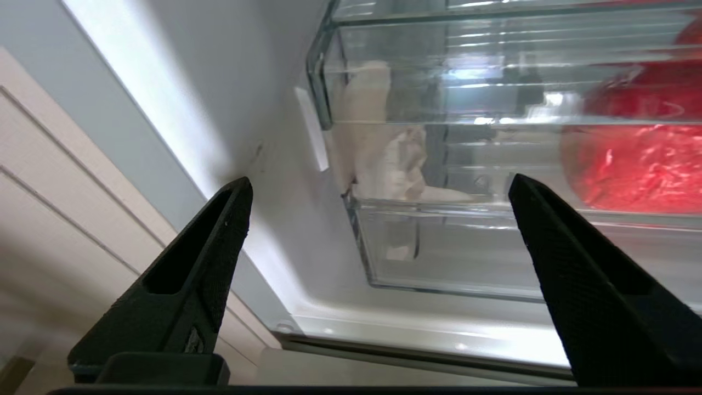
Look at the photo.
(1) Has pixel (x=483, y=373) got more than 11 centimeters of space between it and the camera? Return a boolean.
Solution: true
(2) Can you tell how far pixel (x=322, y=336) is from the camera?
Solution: Pixel (x=322, y=336) sits about 24.4 centimeters away.
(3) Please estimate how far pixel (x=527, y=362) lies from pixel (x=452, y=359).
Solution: I'd say 4.6 centimeters.
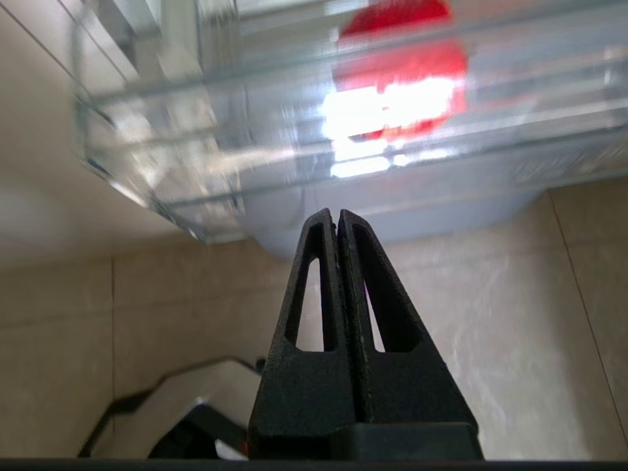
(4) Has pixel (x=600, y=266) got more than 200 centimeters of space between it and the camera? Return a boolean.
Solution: false
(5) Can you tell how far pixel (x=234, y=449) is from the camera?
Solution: Pixel (x=234, y=449) sits about 80.8 centimeters away.
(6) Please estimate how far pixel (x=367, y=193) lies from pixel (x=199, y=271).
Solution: I'd say 63.1 centimeters.
